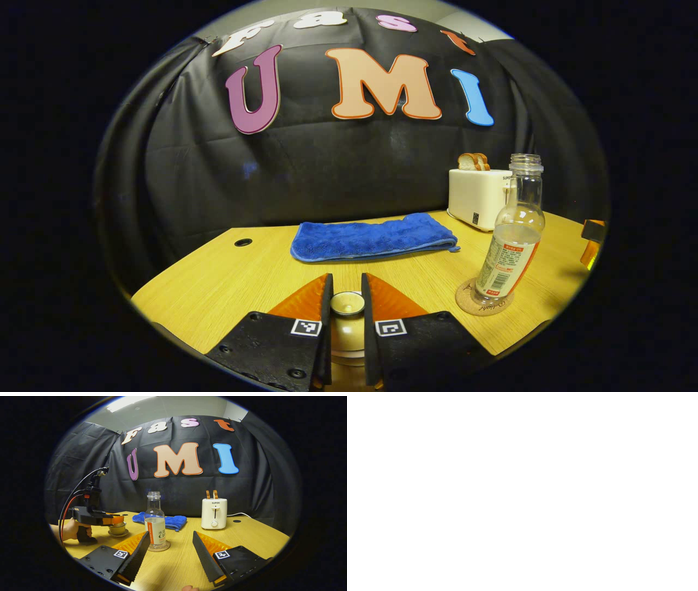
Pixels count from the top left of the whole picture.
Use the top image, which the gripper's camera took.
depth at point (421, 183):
504 mm
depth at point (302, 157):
472 mm
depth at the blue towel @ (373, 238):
324 mm
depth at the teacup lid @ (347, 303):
99 mm
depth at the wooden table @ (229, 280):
230 mm
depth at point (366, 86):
401 mm
